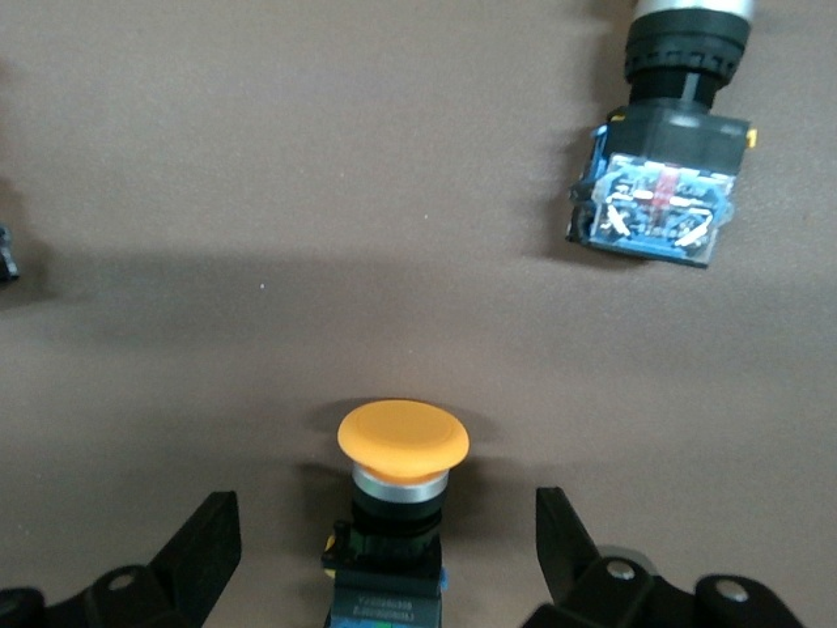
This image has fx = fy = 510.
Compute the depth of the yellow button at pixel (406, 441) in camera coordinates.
around 14.5 cm
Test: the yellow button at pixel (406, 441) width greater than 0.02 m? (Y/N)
Y
